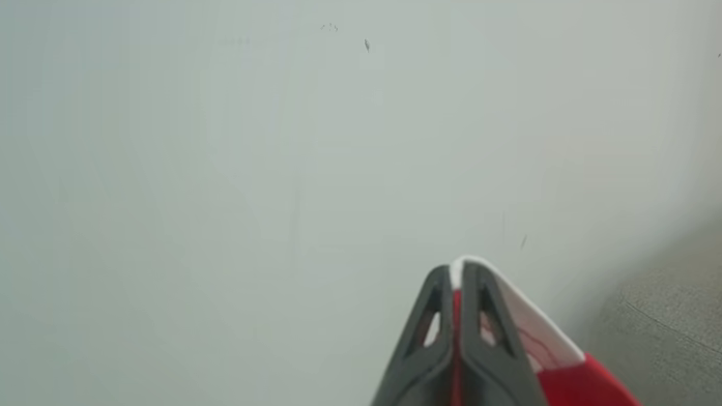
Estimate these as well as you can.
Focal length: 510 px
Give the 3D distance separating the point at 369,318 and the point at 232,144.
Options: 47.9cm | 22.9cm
22.9cm
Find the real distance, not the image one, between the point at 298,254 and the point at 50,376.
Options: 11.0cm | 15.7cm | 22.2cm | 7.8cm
22.2cm
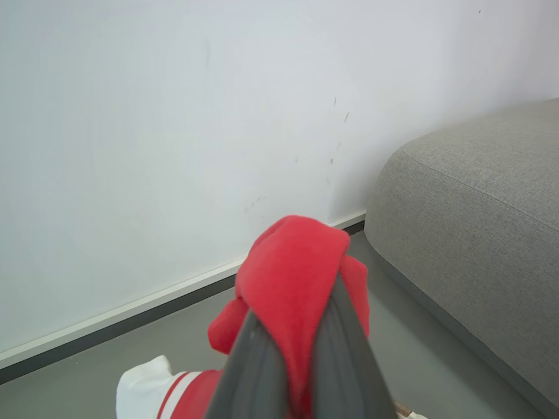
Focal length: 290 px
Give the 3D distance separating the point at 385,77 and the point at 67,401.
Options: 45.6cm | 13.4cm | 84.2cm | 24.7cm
84.2cm
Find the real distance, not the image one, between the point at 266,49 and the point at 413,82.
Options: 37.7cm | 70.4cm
37.7cm
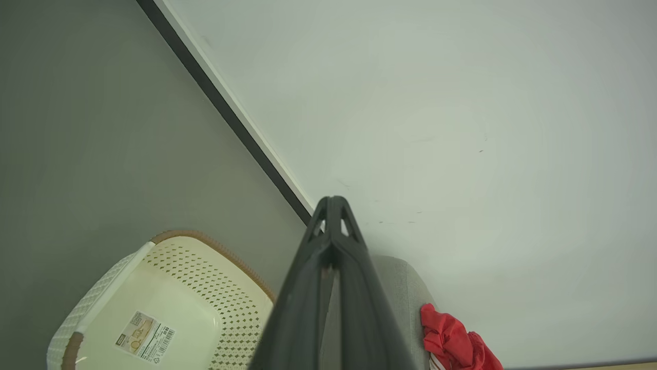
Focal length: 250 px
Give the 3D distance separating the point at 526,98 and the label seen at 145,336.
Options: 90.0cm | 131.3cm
90.0cm
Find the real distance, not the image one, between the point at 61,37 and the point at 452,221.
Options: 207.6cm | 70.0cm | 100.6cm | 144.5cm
100.6cm
